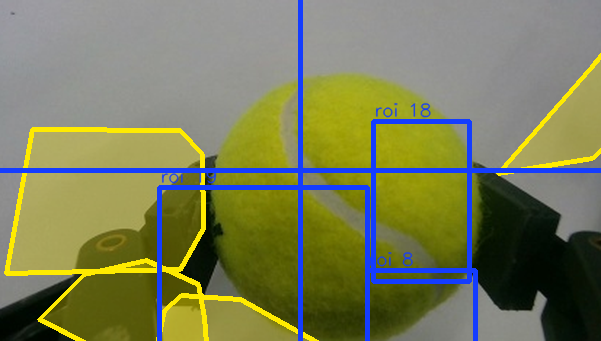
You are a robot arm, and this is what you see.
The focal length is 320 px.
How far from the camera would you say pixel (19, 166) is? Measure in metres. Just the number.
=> 0.134
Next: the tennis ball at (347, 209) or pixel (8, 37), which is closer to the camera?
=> tennis ball at (347, 209)
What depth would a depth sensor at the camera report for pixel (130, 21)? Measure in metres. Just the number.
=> 0.165
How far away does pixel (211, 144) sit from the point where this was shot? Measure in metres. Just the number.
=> 0.156
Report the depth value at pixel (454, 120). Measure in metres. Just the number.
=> 0.196
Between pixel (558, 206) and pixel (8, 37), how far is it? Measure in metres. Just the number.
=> 0.313
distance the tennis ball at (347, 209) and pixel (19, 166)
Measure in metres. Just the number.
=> 0.152
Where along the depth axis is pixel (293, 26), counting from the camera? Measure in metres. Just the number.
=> 0.188
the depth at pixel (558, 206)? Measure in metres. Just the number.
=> 0.194
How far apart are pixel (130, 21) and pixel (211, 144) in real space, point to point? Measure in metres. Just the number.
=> 0.081
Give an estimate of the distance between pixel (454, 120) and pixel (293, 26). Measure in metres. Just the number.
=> 0.114
